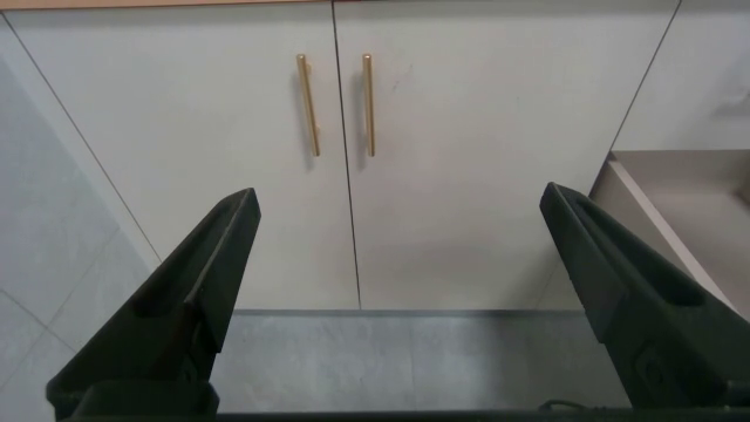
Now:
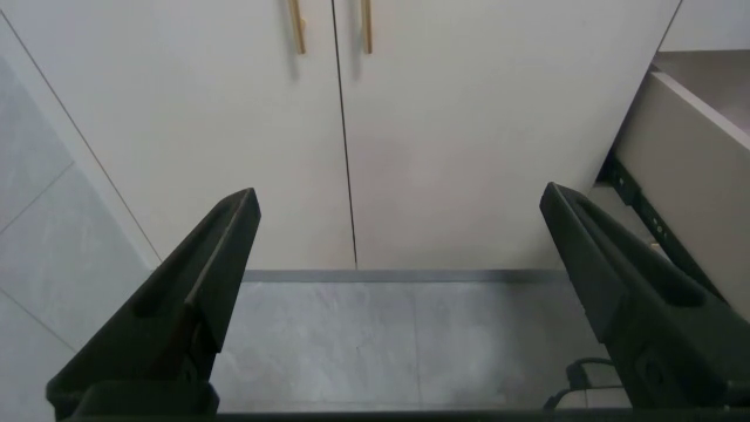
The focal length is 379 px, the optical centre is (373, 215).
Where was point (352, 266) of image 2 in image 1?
[355, 305]
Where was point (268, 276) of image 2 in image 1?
[279, 312]
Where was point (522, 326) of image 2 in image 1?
[507, 359]
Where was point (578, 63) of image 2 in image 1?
[548, 156]
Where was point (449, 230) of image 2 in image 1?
[442, 278]
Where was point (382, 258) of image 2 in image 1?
[383, 300]
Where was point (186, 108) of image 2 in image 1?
[217, 188]
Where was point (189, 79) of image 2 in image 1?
[220, 167]
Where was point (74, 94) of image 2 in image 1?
[122, 177]
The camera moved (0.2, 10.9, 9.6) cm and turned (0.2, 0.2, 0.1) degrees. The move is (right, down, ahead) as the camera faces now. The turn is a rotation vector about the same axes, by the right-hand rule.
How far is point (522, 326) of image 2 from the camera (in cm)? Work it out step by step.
Same point in image 1: (507, 359)
Lens distortion: small
Without the rotation = (507, 359) rotated by (-0.2, -0.2, -0.1) degrees = (506, 360)
Disparity in y = 360 - 326 = 34 px
Pixels from centre = 360 - 215 = 145 px
Depth = (focal length × move down - pixels from centre × move ahead) / disparity = (379 × 10.9 - 145 × 9.6) / 34 = (4131.1 - 1392) / 34 = 2739.1 / 34 = 80.6 cm
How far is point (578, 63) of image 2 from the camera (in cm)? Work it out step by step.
Same point in image 1: (548, 156)
Lens distortion: small
Without the rotation = (548, 156) rotated by (-0.2, -0.2, -0.1) degrees = (546, 157)
Disparity in y = 157 - 63 = 94 px
Pixels from centre = 157 - 215 = -58 px
Depth = (focal length × move down - pixels from centre × move ahead) / disparity = (379 × 10.9 - (-58) × 9.6) / 94 = (4131.1 - (-556.8)) / 94 = 4687.9 / 94 = 49.9 cm
